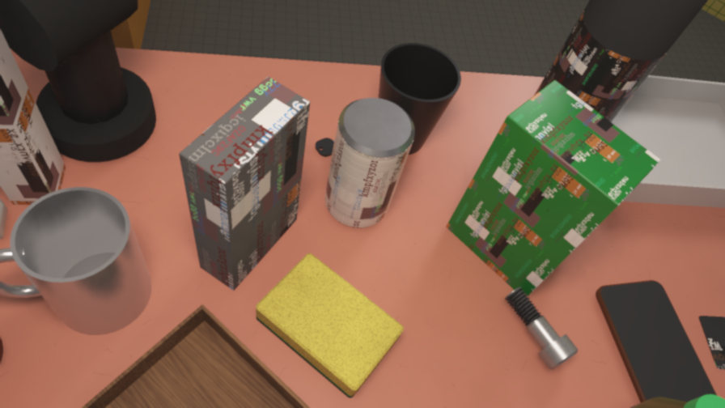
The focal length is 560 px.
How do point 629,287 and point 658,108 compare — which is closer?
point 629,287

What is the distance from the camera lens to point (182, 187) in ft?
1.80

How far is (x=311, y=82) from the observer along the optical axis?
2.141 ft

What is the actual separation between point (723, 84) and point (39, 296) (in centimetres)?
80.8

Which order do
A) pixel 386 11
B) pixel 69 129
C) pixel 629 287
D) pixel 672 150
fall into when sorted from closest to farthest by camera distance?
pixel 69 129, pixel 629 287, pixel 672 150, pixel 386 11

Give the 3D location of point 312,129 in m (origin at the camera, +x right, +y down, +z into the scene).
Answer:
(-0.055, -0.081, 0.614)

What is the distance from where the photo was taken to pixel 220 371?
456 mm

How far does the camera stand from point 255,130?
1.264ft

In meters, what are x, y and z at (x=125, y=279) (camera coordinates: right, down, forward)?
(-0.177, 0.057, 0.417)

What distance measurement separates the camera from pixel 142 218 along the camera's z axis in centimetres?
52.3

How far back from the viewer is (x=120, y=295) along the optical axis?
1.397 ft

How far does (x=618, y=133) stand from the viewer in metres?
0.44

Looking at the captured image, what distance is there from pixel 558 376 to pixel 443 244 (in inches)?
6.28

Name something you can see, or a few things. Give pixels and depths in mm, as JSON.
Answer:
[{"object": "can", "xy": [367, 160], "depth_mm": 460}, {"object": "sponge", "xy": [328, 324], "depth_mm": 467}, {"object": "box", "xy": [546, 186], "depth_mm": 440}]

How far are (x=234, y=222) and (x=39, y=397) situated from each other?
8.07 inches

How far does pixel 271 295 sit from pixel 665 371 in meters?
0.37

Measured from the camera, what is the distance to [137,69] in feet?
2.04
